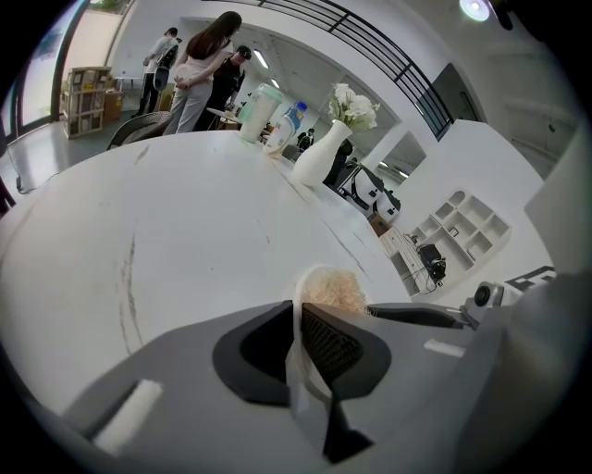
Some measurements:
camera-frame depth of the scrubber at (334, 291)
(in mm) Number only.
108
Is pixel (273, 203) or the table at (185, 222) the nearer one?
table at (185, 222)
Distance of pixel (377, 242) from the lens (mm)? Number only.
483
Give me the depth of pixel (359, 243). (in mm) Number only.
342
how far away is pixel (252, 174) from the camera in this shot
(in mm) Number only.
257
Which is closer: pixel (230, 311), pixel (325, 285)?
pixel (230, 311)
